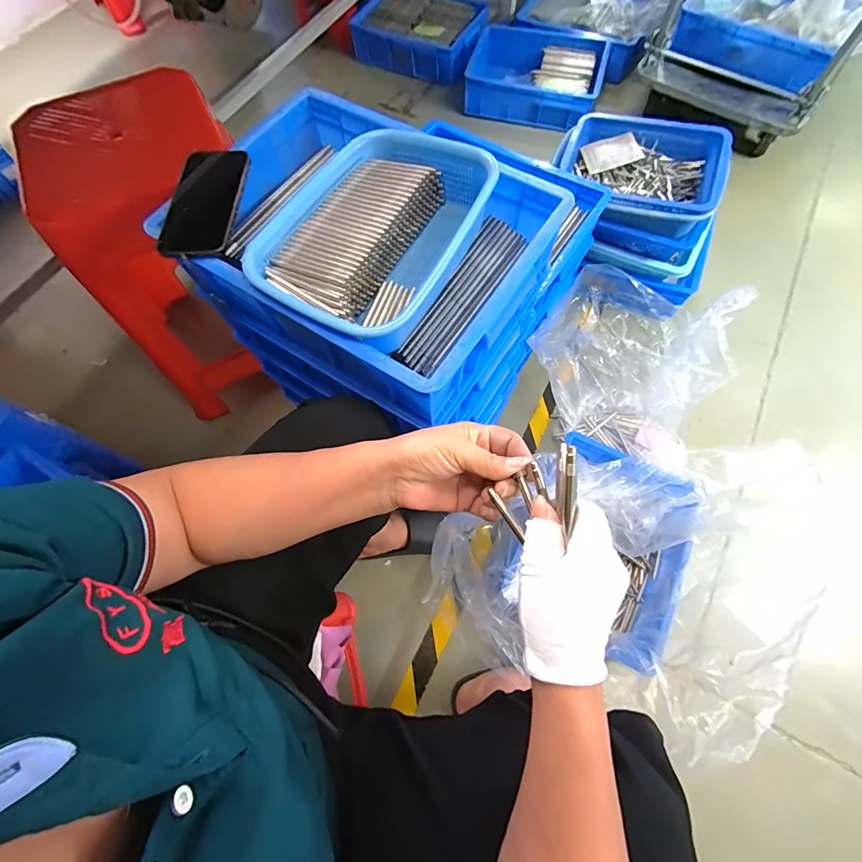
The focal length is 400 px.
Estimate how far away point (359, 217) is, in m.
0.436
